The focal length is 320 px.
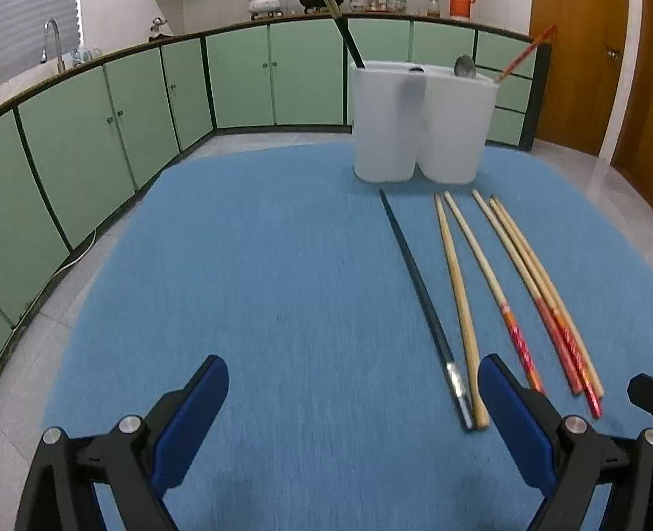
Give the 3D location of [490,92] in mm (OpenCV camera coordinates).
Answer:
(157, -173, 250)

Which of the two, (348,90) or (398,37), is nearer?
(398,37)

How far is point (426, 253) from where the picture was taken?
243 mm

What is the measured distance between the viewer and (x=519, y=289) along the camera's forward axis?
0.682 ft

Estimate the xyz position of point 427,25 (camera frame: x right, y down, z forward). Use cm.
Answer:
(51.9, -132.8, 132.6)

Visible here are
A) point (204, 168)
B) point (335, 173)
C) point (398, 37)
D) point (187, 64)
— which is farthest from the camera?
point (187, 64)

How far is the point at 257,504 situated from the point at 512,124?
6.903 feet

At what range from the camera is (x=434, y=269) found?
229 millimetres

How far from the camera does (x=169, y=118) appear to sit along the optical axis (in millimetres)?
1546

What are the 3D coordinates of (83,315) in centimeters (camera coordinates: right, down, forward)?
(-20.7, 4.0, 21.0)

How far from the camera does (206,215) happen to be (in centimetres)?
30.2

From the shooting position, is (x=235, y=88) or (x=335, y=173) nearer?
(x=335, y=173)

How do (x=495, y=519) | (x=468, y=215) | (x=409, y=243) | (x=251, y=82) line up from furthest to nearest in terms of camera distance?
1. (x=251, y=82)
2. (x=468, y=215)
3. (x=409, y=243)
4. (x=495, y=519)

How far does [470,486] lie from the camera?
0.378 ft

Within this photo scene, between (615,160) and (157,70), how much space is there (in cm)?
336.5

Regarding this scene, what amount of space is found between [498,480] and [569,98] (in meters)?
2.790

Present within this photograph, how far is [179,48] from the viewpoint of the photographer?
4.700 feet

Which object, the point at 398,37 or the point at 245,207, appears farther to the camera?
the point at 398,37

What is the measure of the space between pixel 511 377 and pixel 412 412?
79 millimetres

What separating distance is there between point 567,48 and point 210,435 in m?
2.828

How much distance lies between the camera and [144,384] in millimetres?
167

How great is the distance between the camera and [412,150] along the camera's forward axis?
1.018ft

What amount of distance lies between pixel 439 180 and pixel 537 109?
1.805 m
